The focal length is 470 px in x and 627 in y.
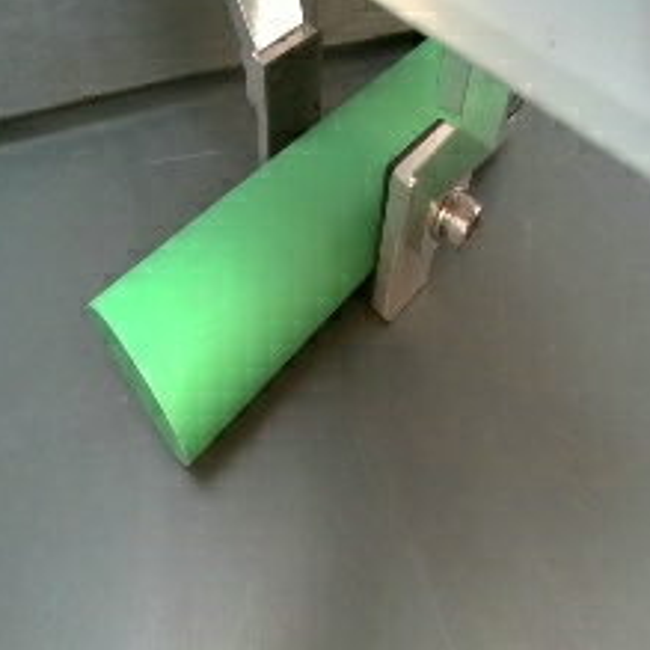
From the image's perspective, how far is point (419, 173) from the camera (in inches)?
4.48

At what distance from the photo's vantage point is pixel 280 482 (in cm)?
11.4

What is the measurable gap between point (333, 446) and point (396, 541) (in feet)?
0.076

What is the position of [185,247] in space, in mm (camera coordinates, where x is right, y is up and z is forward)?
(-35, 15, 116)

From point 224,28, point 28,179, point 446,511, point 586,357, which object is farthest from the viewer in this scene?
point 224,28

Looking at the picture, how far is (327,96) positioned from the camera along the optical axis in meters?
0.191

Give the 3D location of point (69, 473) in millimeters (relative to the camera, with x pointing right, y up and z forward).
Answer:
(-64, -28, 113)

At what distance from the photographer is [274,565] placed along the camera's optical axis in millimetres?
105

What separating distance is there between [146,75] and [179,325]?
108 mm

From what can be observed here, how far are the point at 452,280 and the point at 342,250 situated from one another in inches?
1.58

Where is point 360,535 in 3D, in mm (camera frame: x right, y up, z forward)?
(8, -37, 109)

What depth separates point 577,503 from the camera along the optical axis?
4.53 inches

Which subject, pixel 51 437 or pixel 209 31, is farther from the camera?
pixel 209 31

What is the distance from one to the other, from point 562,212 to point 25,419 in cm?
17.5

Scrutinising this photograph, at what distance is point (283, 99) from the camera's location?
0.144 meters

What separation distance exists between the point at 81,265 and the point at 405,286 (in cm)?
10.1

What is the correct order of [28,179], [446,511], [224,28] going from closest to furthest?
[446,511], [28,179], [224,28]

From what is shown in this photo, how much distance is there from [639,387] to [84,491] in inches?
5.87

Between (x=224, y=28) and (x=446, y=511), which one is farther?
(x=224, y=28)

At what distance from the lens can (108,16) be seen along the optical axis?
171mm

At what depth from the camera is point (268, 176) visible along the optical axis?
0.428ft

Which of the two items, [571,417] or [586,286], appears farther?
[586,286]

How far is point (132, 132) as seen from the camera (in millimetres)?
177
